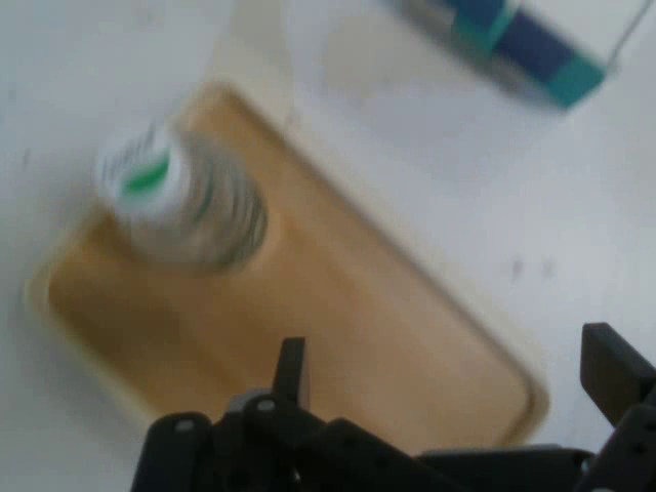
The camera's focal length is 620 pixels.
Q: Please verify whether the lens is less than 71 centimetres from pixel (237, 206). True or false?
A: True
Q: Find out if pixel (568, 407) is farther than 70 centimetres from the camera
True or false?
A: False
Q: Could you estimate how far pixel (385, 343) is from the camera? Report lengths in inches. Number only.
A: 16.2
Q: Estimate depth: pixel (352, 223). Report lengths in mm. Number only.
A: 414
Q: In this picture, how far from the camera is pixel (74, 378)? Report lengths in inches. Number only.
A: 16.0
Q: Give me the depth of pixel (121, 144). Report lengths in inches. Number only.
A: 8.8
